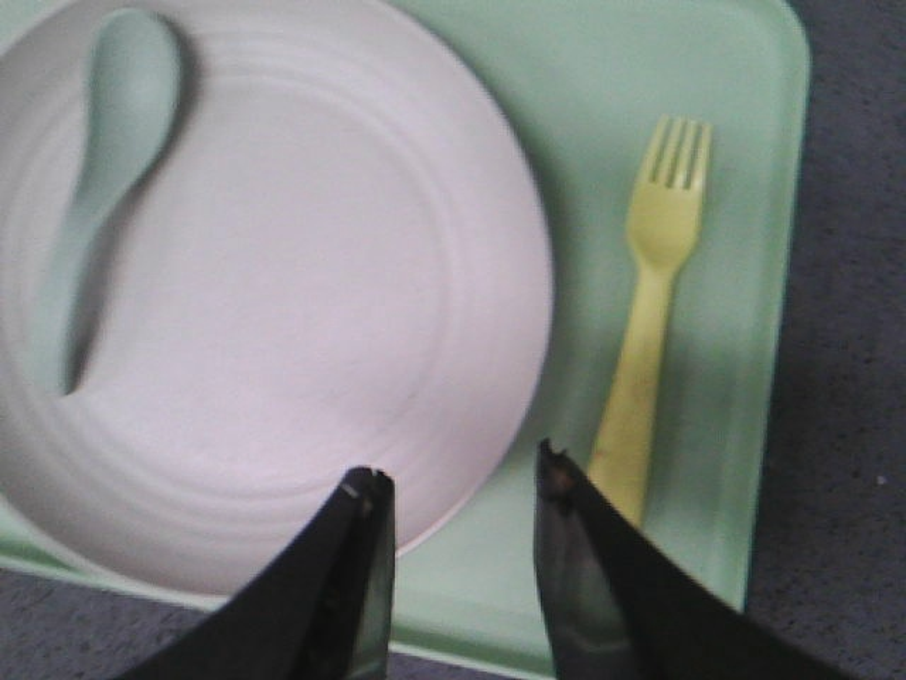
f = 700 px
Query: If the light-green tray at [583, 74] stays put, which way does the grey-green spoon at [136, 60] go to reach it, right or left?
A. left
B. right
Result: B. right
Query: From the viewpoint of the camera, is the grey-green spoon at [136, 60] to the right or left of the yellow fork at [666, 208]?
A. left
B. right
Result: A. left
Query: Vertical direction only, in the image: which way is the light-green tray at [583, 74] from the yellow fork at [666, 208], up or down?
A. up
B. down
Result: A. up
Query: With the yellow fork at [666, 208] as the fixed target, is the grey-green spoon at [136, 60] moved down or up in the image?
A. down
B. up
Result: A. down
